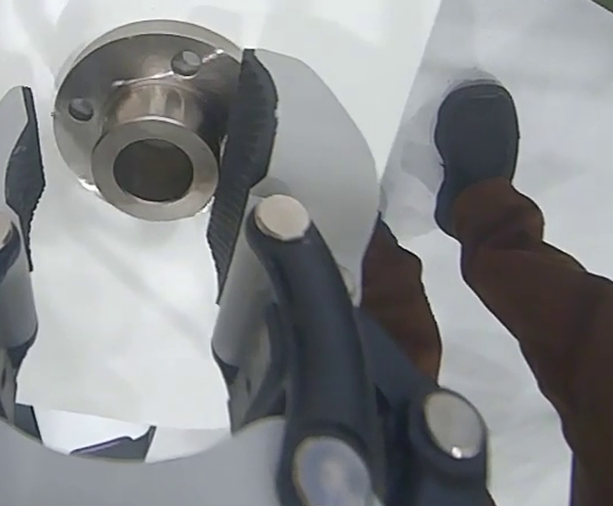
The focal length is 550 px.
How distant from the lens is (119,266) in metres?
0.173

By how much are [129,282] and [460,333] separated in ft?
3.609

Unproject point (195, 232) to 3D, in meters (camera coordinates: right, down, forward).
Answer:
(-0.033, -0.004, 0.166)

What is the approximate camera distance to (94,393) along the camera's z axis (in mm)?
220

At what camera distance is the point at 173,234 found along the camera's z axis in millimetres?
165

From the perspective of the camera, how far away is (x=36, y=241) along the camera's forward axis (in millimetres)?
163

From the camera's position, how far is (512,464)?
1523 millimetres

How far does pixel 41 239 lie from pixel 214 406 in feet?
0.326

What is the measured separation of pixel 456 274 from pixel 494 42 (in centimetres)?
43.1

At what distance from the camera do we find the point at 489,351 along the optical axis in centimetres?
125.3

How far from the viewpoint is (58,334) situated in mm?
194

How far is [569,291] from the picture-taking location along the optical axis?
2.382 feet

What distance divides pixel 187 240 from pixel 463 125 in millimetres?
714

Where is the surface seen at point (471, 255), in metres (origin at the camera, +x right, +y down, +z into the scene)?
(0.209, 0.001, 0.832)

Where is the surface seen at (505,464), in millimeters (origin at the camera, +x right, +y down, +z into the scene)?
(424, 462, 1523)

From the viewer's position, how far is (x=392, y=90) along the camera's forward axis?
0.140m
